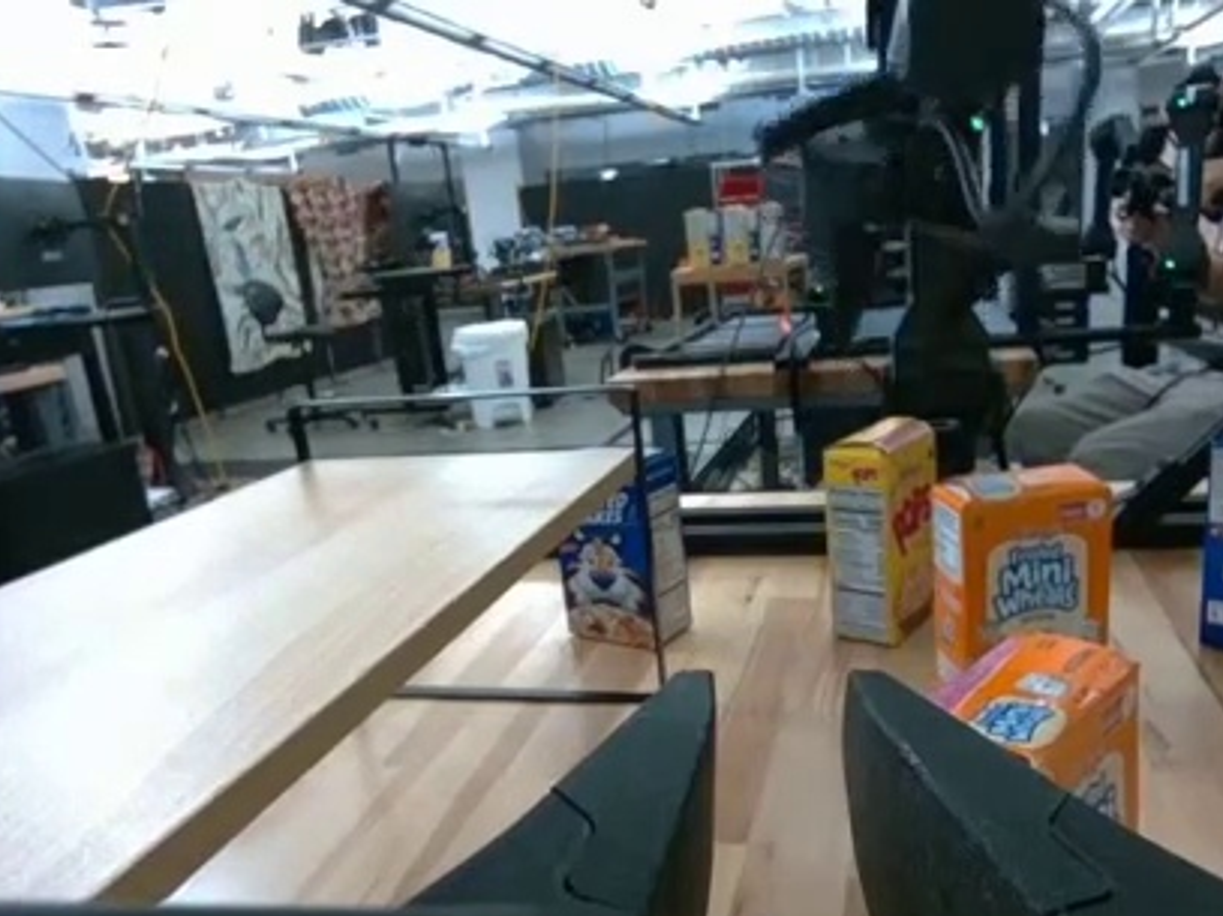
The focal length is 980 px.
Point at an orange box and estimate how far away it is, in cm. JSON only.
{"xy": [1026, 524], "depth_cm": 45.3}
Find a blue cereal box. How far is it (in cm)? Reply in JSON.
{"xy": [617, 611], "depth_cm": 62.4}
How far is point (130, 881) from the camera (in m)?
0.187
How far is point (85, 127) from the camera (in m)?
4.037
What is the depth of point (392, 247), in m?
4.167
